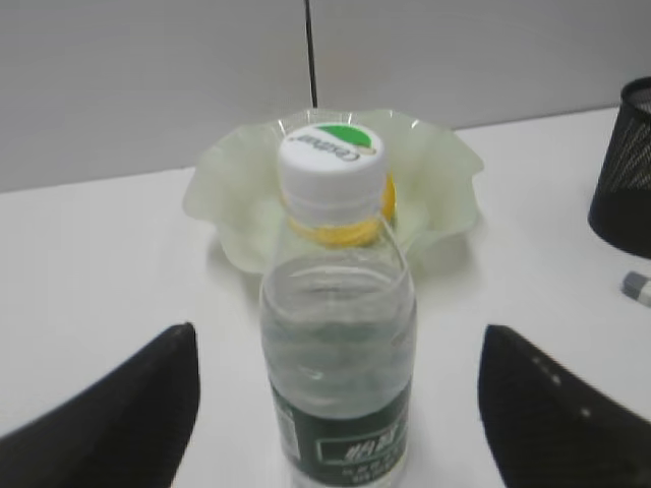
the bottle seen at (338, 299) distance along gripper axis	4 cm
